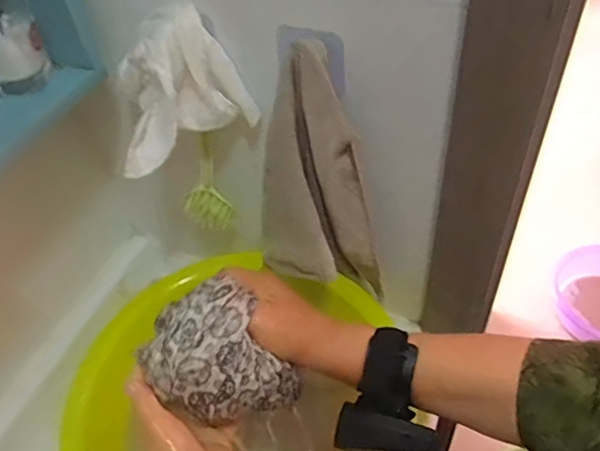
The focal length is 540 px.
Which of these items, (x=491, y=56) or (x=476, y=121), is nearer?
(x=491, y=56)

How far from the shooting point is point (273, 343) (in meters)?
0.39

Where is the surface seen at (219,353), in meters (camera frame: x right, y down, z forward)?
(-0.055, 0.088, 0.372)

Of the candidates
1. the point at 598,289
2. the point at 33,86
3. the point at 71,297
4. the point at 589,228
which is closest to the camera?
the point at 33,86

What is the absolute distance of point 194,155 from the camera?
59.9 cm

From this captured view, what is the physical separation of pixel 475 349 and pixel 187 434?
0.21 m

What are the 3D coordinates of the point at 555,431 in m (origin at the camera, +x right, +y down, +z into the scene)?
(0.164, 0.132, 0.345)

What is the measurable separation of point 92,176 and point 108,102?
12.6 centimetres

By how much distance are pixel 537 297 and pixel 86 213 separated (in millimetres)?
1883

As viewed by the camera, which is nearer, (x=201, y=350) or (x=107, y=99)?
(x=201, y=350)

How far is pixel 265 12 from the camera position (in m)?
0.44

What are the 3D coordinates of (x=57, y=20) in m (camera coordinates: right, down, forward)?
(-0.214, -0.180, 0.473)

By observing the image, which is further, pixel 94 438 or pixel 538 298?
pixel 538 298

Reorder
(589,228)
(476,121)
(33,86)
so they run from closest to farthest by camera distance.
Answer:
(476,121)
(33,86)
(589,228)

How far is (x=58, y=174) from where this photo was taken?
0.65 meters

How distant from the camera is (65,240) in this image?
2.189 feet

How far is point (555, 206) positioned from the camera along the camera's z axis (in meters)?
2.05

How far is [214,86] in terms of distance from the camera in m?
0.48

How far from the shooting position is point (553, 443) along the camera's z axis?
13.53 inches

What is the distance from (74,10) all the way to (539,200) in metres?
2.01

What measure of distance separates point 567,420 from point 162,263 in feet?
1.72

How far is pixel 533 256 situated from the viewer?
2.09m

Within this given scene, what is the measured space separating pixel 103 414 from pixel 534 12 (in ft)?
1.69
